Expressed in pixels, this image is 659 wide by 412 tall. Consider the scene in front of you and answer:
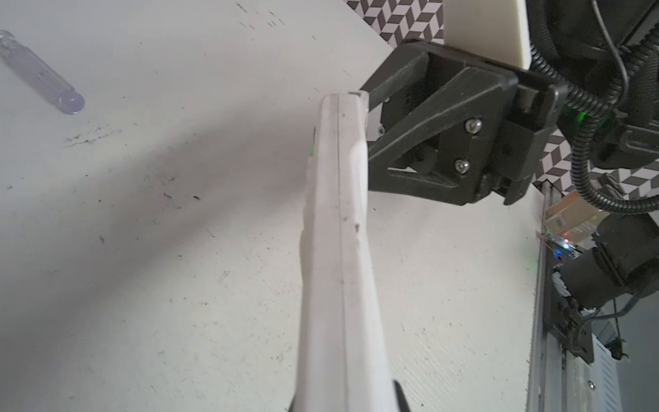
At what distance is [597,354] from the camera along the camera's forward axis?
44.0 centimetres

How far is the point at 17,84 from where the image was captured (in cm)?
25.1

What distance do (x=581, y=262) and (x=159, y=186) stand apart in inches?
19.79

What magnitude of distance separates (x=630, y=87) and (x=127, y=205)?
32.7 cm

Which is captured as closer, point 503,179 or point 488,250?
point 503,179

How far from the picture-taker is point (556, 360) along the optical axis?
39.7cm

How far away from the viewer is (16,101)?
244 mm

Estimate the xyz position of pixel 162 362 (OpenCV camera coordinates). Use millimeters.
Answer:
(-95, 84, 201)

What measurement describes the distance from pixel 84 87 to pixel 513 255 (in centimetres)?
51.4

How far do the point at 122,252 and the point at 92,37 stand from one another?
0.210 metres

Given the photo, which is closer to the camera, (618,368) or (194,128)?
(194,128)

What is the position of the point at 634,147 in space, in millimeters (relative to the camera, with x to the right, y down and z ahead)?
(192, -35, 222)

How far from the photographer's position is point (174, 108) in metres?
0.316

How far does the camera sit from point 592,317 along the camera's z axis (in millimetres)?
458

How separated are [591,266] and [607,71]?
1.072ft

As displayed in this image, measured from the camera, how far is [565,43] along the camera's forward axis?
0.205m

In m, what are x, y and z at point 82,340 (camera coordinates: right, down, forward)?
(-0.131, 0.067, 0.188)

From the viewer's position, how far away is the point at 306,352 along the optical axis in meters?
0.072

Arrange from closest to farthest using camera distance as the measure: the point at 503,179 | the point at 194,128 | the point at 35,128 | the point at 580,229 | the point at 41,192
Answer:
the point at 503,179
the point at 41,192
the point at 35,128
the point at 194,128
the point at 580,229

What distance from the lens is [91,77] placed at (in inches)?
11.37

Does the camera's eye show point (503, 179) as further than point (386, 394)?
Yes

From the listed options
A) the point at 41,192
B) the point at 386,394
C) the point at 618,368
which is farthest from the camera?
the point at 618,368

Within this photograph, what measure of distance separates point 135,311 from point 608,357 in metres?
0.540
